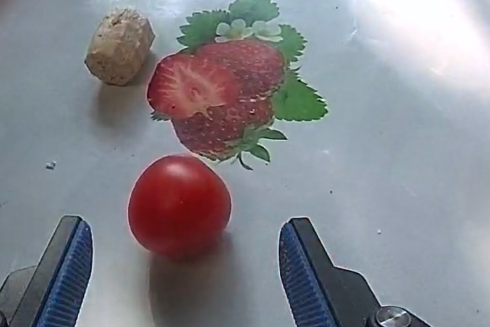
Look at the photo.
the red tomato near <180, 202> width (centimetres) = 3
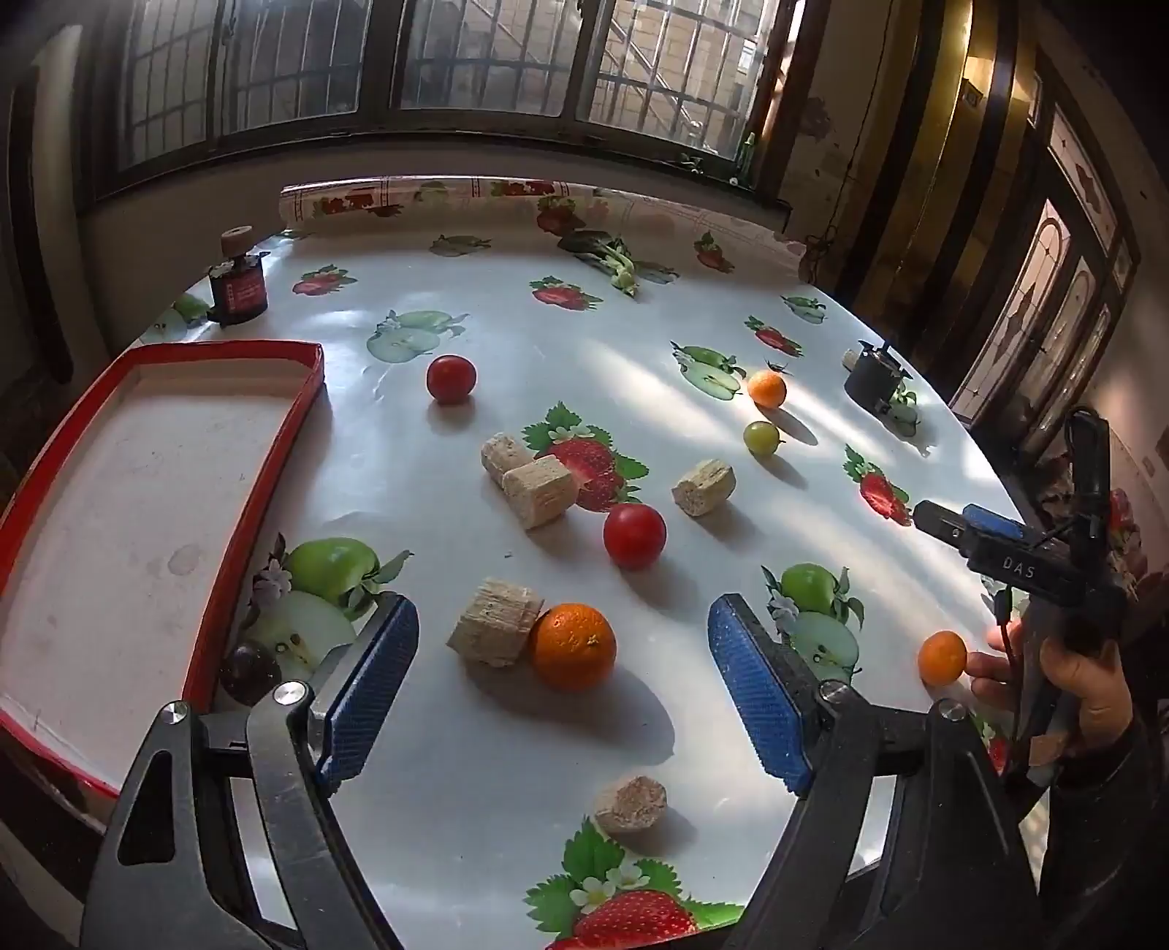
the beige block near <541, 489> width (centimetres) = 4
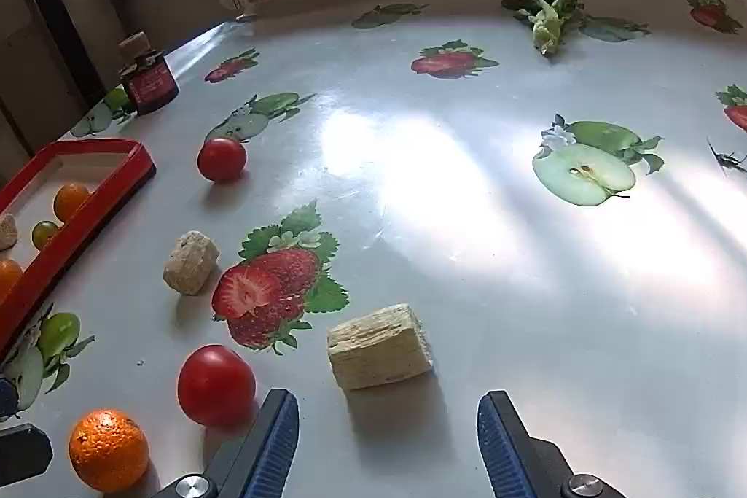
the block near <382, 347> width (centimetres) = 4
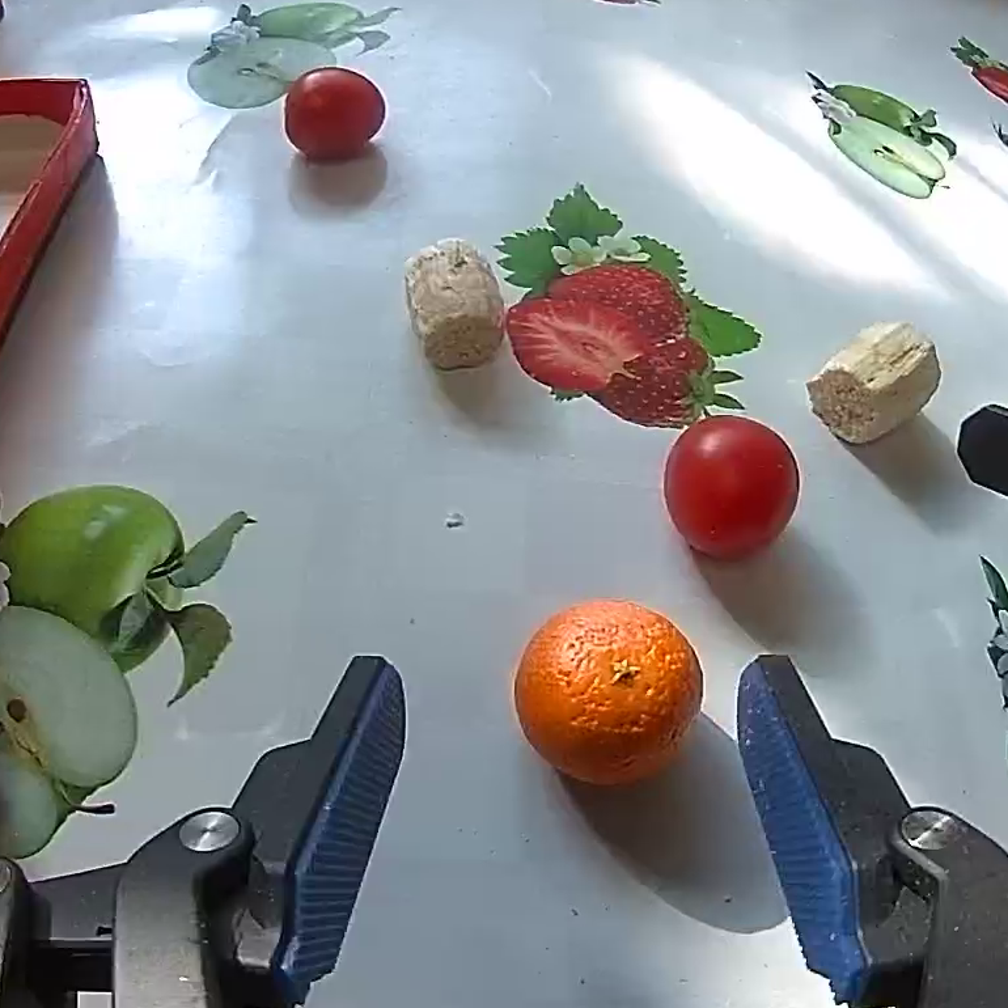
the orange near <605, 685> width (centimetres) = 3
